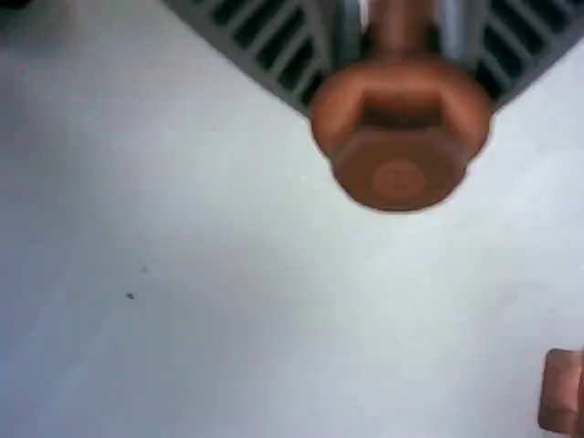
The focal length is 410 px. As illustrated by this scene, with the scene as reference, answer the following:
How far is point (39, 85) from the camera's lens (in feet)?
0.564

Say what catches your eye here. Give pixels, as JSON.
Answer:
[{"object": "bolt", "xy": [399, 137]}]
